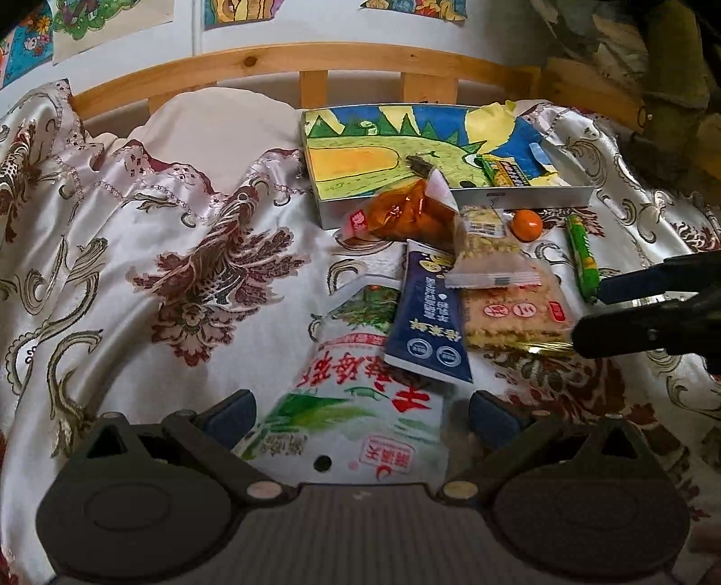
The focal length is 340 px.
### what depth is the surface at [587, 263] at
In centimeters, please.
22.8 cm

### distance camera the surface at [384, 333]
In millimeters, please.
175 mm

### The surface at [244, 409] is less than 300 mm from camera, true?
yes

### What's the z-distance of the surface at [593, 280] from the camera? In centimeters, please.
21.4 cm

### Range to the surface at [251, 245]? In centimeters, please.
27.5 cm

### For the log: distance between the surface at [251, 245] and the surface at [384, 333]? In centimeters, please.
16.3 cm

